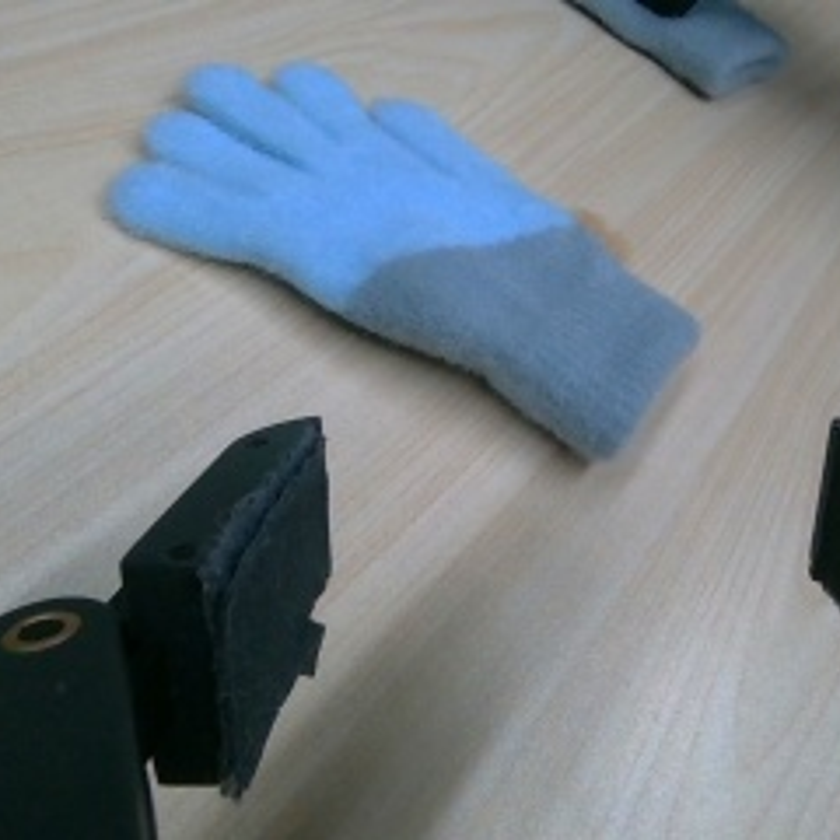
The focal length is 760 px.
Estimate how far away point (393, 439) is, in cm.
15.8
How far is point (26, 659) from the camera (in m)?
0.060
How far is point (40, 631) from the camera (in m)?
0.066
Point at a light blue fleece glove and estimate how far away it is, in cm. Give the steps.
Position in the image: (302, 183)
Opposite edges: (170, 116), (678, 366)
Apparent span = √((678 − 170)² + (366 − 116)²) = 566 px
True span ≈ 13.3 cm
Depth = focal length × true span / apparent span = 760 × 13.3 / 566 = 17.9 cm
